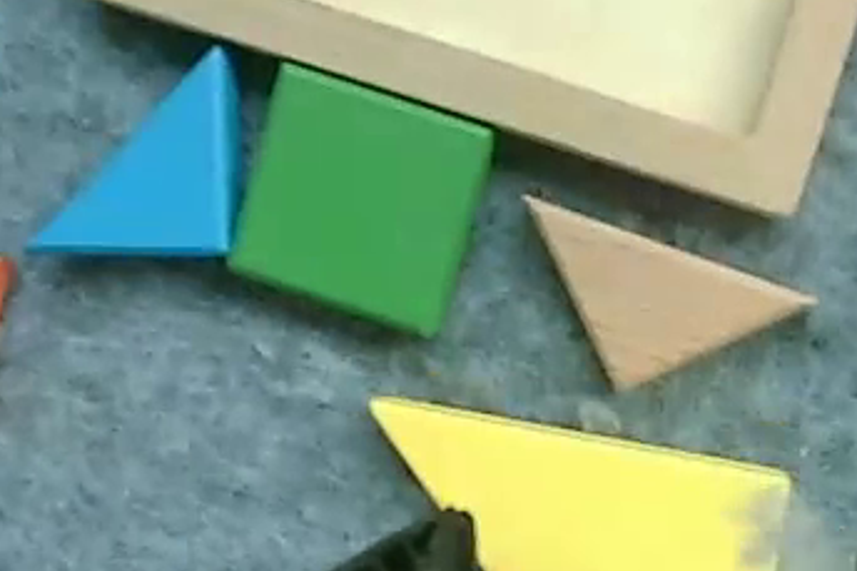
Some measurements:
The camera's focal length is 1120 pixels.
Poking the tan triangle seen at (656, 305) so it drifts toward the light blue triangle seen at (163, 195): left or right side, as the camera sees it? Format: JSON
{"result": "right"}
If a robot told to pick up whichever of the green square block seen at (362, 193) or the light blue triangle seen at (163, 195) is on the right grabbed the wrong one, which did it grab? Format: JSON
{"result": "the light blue triangle"}
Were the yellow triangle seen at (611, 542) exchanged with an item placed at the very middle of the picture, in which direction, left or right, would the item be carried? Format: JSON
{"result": "right"}
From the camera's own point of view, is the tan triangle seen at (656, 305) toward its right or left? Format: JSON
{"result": "right"}
